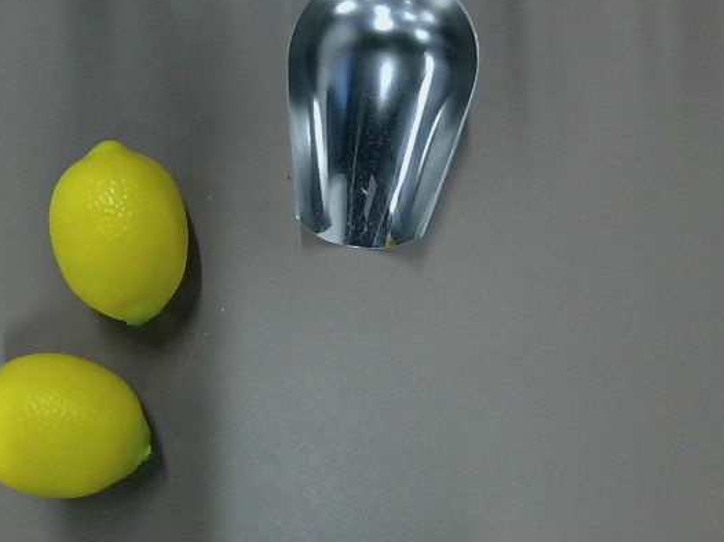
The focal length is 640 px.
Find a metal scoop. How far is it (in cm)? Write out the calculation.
Location: (384, 43)
Opposite edges: (289, 64), (476, 64)
Size in the image = 476 - 289 = 187 px
Physical size: about 9.6 cm
Distance = focal length * physical size / size in the image = 640 * 9.6 / 187 = 32.9 cm
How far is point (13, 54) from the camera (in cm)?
35.9
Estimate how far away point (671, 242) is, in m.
0.371
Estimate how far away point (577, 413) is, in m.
0.372
